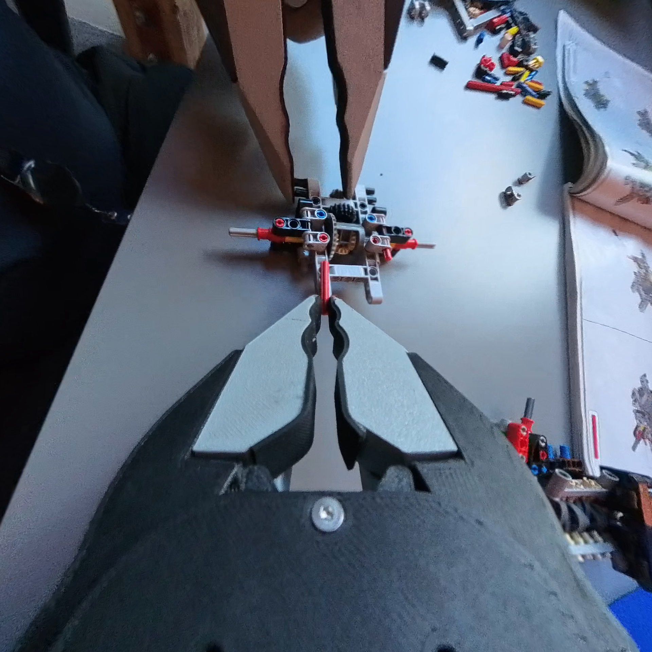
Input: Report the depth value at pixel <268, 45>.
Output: 127 mm
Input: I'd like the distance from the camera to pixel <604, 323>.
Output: 234 mm
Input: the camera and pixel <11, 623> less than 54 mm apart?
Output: no
